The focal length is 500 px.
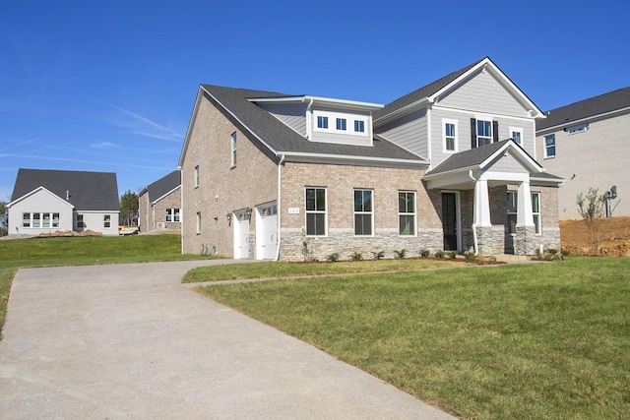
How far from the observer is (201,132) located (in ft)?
91.8

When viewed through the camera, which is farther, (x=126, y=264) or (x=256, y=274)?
(x=126, y=264)

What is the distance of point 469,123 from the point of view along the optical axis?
2189 cm

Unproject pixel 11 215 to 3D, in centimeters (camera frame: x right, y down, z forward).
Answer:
(-2859, 56, 4700)

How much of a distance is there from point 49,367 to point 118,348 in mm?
900

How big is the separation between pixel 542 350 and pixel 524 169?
15.4 meters

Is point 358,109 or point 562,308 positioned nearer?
point 562,308

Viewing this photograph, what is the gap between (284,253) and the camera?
698 inches

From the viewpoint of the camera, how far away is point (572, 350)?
5.57m

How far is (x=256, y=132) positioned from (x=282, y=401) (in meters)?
15.9

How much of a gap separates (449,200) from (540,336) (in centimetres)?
1591

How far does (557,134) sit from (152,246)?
29.0 meters

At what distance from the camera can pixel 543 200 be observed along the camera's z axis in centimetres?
2300

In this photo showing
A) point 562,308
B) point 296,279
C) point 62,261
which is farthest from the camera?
point 62,261

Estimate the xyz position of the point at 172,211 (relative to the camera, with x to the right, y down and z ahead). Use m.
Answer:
(-13.96, 0.19, 49.00)

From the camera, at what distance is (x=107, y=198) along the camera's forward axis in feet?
174

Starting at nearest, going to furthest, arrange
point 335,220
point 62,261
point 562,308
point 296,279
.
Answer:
point 562,308
point 296,279
point 335,220
point 62,261

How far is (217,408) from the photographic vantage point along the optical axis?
13.9 ft

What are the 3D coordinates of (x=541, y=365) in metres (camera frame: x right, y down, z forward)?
(2.31, 1.58, 5.08)

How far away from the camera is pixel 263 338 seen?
6566mm

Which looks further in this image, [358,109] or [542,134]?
[542,134]

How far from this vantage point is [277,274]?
13242 millimetres

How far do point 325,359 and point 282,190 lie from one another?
12.5 m
